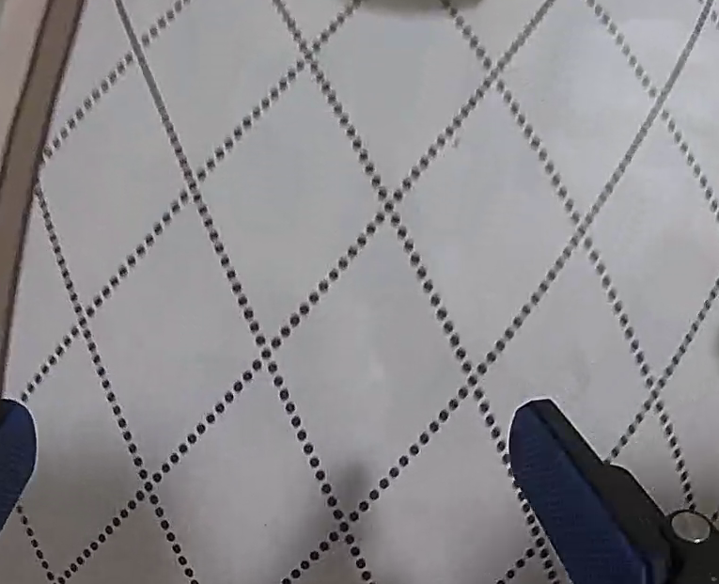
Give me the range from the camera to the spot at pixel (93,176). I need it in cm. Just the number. 21.1
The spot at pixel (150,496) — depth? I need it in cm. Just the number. 19.7
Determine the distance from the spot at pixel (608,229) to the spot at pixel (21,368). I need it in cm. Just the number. 23.5
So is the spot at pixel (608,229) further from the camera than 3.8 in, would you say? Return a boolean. true
